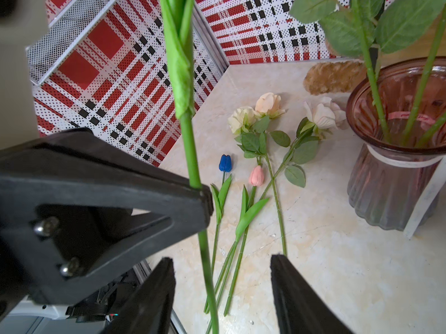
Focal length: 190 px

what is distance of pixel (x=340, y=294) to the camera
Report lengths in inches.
Pixel (x=340, y=294) lies at roughly 11.4 inches from the camera.
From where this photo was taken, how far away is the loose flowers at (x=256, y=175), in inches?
Relative to the camera, the loose flowers at (x=256, y=175) sits at a depth of 17.0 inches.
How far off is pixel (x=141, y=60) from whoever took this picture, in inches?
The estimated depth of pixel (x=141, y=60) from the camera is 24.3 inches.
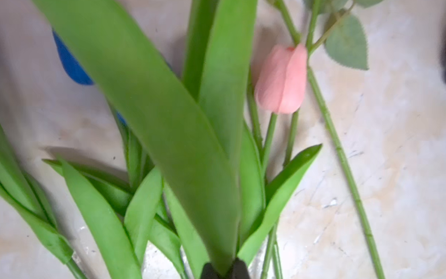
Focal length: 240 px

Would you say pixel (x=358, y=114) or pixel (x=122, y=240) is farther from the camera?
In this photo, of pixel (x=358, y=114) and pixel (x=122, y=240), the more distant one is pixel (x=358, y=114).
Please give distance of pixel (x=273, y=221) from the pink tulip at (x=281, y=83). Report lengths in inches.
Going straight from pixel (x=273, y=221) to the pink tulip at (x=281, y=83) covers 3.6 inches.
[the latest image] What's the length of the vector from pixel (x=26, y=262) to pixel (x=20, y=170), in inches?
A straight line from pixel (x=26, y=262) to pixel (x=20, y=170) would be 2.3 inches long.
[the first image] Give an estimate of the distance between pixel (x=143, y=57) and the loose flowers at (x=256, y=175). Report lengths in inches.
The distance from pixel (x=143, y=57) to the loose flowers at (x=256, y=175) is 21.0 inches.
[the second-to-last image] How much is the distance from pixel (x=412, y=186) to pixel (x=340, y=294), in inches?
Taking depth into account, pixel (x=412, y=186) and pixel (x=340, y=294) are 7.3 inches apart.
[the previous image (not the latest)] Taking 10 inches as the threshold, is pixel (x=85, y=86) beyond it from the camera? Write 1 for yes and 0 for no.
1
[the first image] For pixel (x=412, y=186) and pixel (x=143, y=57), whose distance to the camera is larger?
Out of pixel (x=412, y=186) and pixel (x=143, y=57), the one further from the camera is pixel (x=143, y=57).
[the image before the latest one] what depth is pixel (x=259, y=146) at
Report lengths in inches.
Along the camera's viewing axis, pixel (x=259, y=146) is 18.4 inches out.
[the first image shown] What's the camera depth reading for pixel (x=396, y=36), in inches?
Pixel (x=396, y=36) has a depth from the camera of 5.9 inches.
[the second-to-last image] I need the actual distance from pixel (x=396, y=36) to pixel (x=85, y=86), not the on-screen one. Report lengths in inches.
Measured in 3D, the distance from pixel (x=396, y=36) to pixel (x=85, y=86) is 26.5 inches.
